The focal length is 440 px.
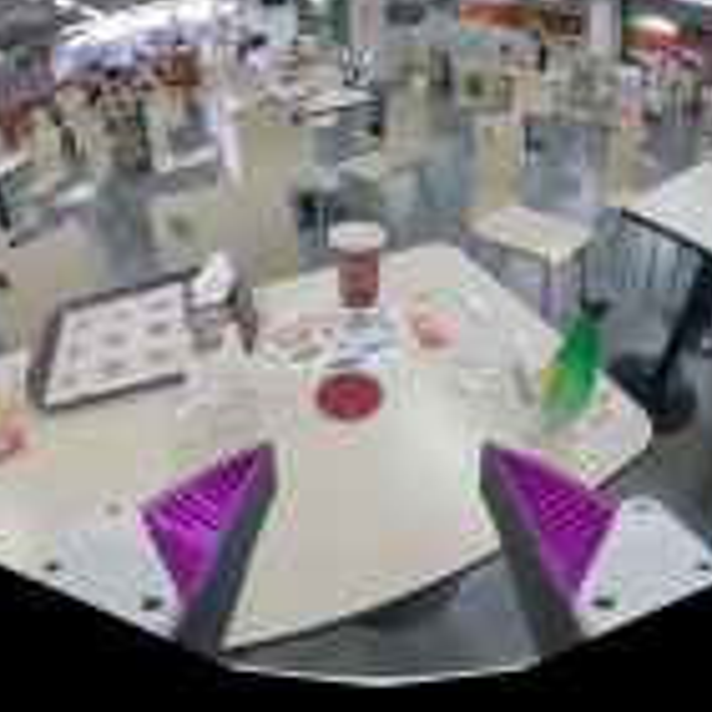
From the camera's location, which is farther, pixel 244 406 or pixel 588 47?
pixel 588 47

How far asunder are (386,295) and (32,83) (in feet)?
26.287

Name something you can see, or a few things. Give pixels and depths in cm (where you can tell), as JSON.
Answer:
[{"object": "small clear glass", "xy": [219, 371]}, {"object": "dark-rimmed tray", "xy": [103, 345], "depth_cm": 67.9}, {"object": "flat red disc", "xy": [350, 391], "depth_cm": 60.5}, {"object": "green bottle", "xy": [573, 366], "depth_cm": 42.4}, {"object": "reddish-brown cup", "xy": [361, 260], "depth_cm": 67.2}, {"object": "pale round table", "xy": [381, 573], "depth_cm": 41.1}]

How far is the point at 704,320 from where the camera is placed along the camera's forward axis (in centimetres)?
158.0

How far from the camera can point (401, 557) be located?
423 mm

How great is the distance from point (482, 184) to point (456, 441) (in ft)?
4.252

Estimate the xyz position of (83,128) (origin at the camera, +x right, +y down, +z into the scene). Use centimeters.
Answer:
(-206.8, -156.1, 246.5)

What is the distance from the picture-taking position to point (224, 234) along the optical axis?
959 mm

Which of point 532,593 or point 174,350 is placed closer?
point 532,593

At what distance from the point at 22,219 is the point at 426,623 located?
4.223 metres

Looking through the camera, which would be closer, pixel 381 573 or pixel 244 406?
pixel 381 573

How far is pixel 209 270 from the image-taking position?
0.787 meters

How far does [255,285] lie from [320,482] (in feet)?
2.137

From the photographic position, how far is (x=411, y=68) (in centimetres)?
573.1

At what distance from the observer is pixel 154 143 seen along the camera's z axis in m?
2.437

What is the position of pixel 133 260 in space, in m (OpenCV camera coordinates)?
(-1.341, -0.525, 2.362)

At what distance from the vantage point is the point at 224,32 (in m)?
5.738

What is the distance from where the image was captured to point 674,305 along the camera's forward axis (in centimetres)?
184.7
